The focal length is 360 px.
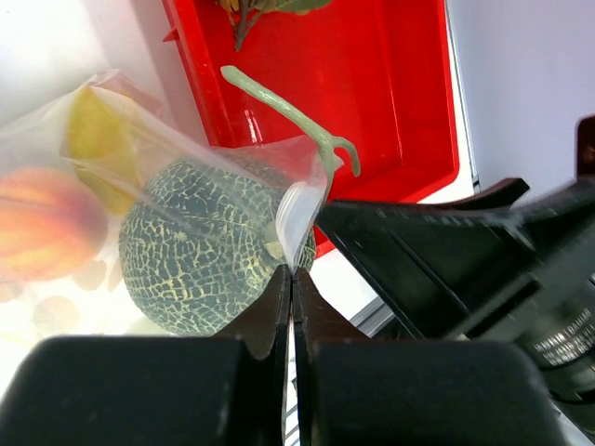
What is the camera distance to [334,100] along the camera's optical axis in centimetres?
41.8

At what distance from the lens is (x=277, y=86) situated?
376 mm

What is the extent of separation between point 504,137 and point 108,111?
594 millimetres

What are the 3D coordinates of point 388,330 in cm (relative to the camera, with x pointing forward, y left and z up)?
(53.3, -13.1, -15.3)

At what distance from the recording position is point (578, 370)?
0.558 feet

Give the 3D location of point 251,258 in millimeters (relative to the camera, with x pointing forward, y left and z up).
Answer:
(174, 23, -16)

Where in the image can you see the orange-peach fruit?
(42, 223)

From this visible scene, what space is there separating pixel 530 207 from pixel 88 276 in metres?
0.32

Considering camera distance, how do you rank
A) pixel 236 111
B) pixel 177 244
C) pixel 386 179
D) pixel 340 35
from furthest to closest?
1. pixel 386 179
2. pixel 340 35
3. pixel 236 111
4. pixel 177 244

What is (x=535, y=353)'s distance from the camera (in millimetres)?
172

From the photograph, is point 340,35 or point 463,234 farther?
point 340,35

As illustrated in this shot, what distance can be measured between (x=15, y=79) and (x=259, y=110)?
198 mm

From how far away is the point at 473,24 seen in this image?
551 millimetres

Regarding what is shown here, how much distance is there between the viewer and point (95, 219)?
285 millimetres

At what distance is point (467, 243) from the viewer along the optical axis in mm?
160

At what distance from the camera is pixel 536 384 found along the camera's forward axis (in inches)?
1.20

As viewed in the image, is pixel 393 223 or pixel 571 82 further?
pixel 571 82

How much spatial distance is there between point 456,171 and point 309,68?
216 mm
